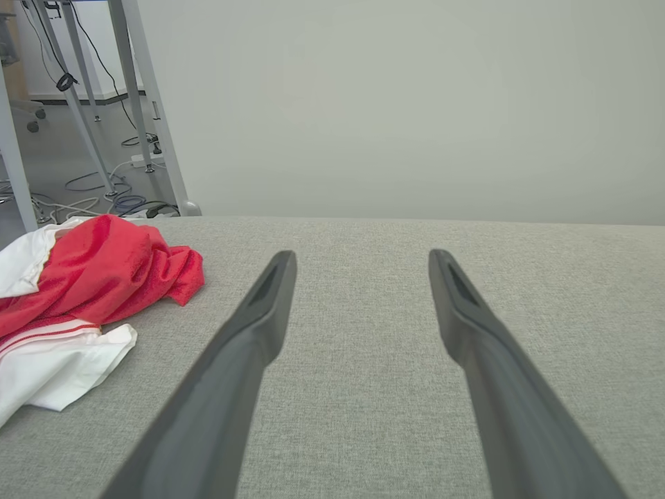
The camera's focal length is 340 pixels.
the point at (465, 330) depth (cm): 8
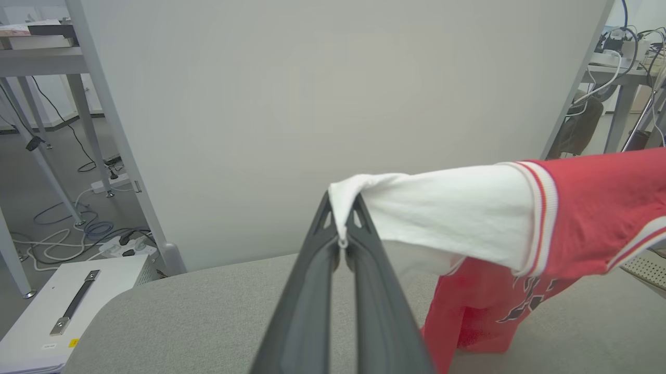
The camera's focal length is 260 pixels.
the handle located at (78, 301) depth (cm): 64
